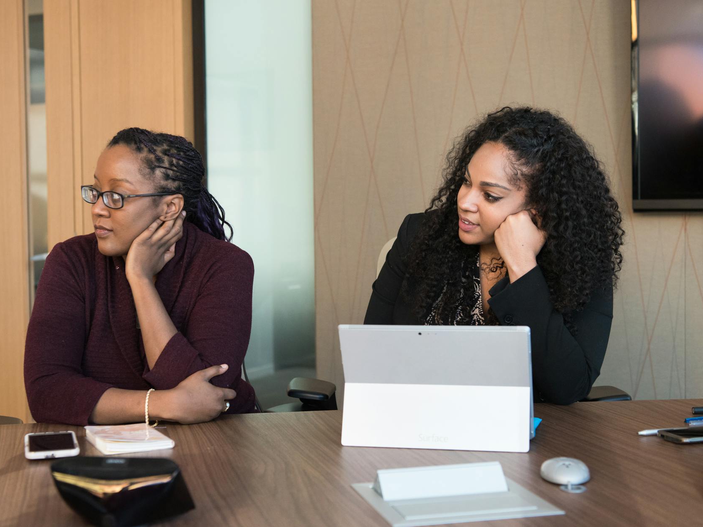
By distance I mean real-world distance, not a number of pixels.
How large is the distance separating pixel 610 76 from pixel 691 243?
757 mm

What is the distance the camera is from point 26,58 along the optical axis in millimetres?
3404

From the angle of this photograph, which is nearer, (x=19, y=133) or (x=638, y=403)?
(x=638, y=403)

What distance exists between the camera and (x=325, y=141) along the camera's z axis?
3.10 meters

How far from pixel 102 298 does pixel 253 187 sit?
64.8 inches

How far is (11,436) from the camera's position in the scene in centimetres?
126

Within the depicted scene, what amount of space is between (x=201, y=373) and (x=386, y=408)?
1.42 feet

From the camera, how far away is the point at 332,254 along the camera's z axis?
10.2 feet

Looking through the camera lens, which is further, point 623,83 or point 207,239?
point 623,83

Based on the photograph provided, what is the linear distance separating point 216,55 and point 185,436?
2.44 metres

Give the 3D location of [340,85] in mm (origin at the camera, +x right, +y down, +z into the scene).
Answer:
(-51, -798, 3080)

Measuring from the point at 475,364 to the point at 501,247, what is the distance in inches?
23.1

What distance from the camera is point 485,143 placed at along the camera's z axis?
1816 mm

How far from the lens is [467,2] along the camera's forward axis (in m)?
2.96

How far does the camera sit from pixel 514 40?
2929mm

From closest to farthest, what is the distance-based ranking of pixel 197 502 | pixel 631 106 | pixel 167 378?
1. pixel 197 502
2. pixel 167 378
3. pixel 631 106

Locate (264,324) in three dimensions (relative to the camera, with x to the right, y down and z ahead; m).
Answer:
(-0.41, 0.29, 3.26)

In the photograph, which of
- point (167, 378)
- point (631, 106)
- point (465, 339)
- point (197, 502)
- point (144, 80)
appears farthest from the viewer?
point (144, 80)

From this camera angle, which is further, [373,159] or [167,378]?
[373,159]

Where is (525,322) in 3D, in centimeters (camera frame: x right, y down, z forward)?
(40, 14, 160)

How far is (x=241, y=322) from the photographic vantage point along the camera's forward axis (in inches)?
64.6

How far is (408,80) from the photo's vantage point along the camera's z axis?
302 cm

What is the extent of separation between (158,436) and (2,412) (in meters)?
2.67
